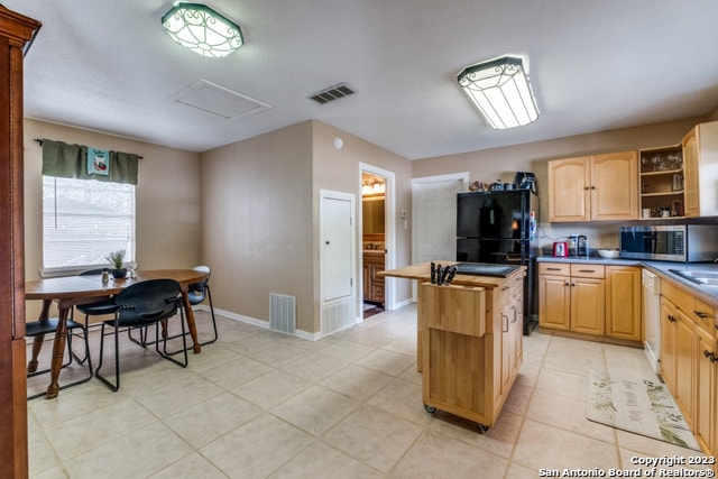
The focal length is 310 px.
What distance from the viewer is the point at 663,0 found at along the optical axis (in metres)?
1.77

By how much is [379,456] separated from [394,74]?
8.95ft

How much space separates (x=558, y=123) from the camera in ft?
12.1

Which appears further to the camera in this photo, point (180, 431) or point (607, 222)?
point (607, 222)

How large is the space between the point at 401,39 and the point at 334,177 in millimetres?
1968

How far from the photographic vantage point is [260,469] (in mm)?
1663

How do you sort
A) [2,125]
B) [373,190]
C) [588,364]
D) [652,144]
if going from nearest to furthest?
1. [2,125]
2. [588,364]
3. [652,144]
4. [373,190]

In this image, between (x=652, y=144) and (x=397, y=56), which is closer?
(x=397, y=56)

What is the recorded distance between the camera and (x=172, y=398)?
2375 mm

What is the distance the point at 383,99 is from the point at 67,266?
14.1 feet

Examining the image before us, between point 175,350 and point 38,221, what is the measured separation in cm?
229

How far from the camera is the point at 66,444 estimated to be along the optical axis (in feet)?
6.11

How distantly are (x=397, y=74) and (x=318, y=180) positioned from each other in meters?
1.50

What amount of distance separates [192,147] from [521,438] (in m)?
5.33

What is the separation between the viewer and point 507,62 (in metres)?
2.34

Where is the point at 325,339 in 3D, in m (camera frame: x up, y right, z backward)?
(-1.17, -0.39, -3.66)

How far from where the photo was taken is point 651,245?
3357 mm

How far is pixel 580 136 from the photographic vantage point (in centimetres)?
408

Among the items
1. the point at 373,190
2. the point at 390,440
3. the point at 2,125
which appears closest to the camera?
the point at 2,125

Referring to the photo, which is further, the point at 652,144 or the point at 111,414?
the point at 652,144

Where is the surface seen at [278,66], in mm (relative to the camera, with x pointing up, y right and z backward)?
(1376, -639, -2492)

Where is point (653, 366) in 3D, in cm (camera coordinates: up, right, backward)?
(-112, 259, -276)

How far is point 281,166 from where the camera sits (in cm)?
396
